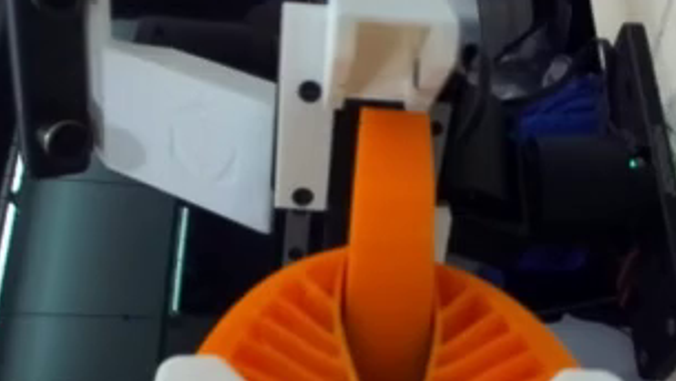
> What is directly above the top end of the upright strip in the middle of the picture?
A white block-like part
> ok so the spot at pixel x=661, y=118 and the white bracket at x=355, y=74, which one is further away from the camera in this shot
spot at pixel x=661, y=118
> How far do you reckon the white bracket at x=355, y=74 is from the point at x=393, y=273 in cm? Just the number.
12.1
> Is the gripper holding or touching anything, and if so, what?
It's not clear from this view
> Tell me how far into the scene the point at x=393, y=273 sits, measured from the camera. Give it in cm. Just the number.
14.7
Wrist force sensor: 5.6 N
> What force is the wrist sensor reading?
The wrist force sensor reads 5.6 N.
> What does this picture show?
A close, blurry view of a bright orange ribbed part with a strip up its middle, surrounded by white and black mechanical parts, with dark clutter behind.
